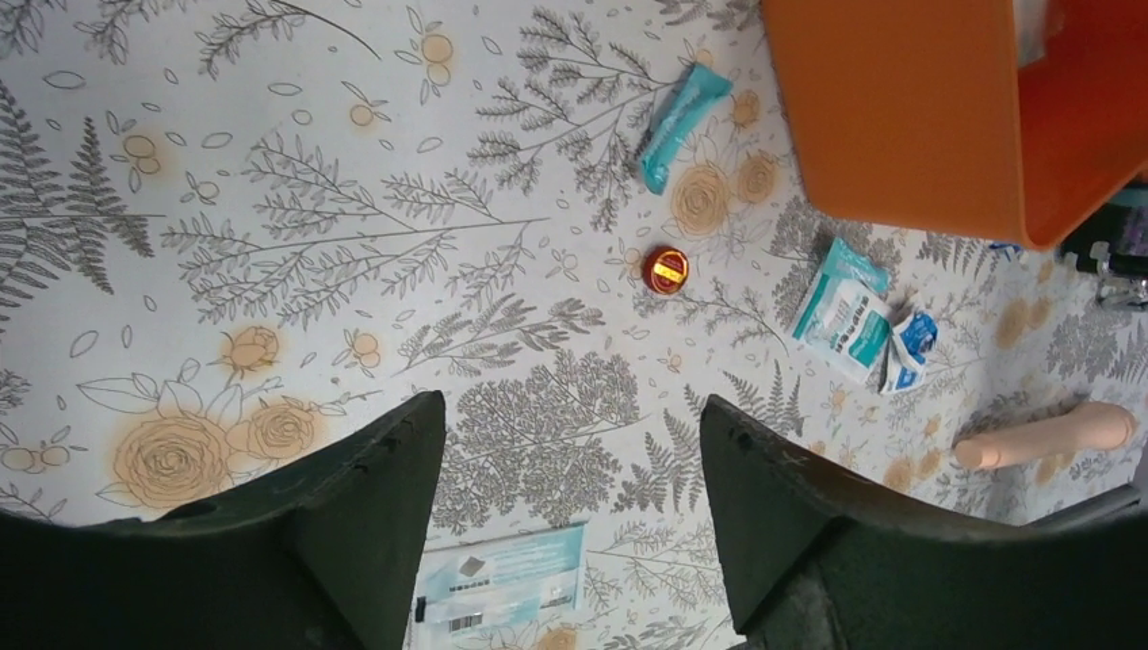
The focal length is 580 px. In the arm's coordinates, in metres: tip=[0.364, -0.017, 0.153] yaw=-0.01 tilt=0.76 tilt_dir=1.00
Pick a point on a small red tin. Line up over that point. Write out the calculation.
Small red tin: pixel (668, 264)
Where the gripper would land: (435, 304)
Gap right in the image ≈ 0.124 m
Gap up in the image ≈ 0.012 m
Image right, in the arm's axes = (cos(yaw), sin(yaw)) = (cos(-0.01), sin(-0.01)) = (1.000, -0.010)
Image up, in the arm's axes = (-sin(yaw), cos(yaw)) = (0.010, 1.000)
Move = gap right · image right + gap up · image up = 0.124 · (1.000, -0.010) + 0.012 · (0.010, 1.000) = (0.124, 0.011) m
Goal = tip + move = (0.364, -0.017) + (0.124, 0.011) = (0.488, -0.006) m
Distance to move = √(0.124² + 0.011²) = 0.124 m
Lined up to begin with (within 0.02 m)? 0.124 ≥ 0.02, so no
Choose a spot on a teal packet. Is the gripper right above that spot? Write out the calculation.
Teal packet: pixel (707, 87)
Where the gripper would land: (435, 304)
Gap right in the image ≈ 0.143 m
Gap up in the image ≈ 0.103 m
Image right, in the arm's axes = (cos(yaw), sin(yaw)) = (cos(-0.01), sin(-0.01)) = (1.000, -0.010)
Image up, in the arm's axes = (-sin(yaw), cos(yaw)) = (0.010, 1.000)
Move = gap right · image right + gap up · image up = 0.143 · (1.000, -0.010) + 0.103 · (0.010, 1.000) = (0.144, 0.102) m
Goal = tip + move = (0.364, -0.017) + (0.144, 0.102) = (0.508, 0.085) m
Distance to move = √(0.144² + 0.102²) = 0.176 m
Lined up (within 0.02 m)? 0.176 ≥ 0.02, so no
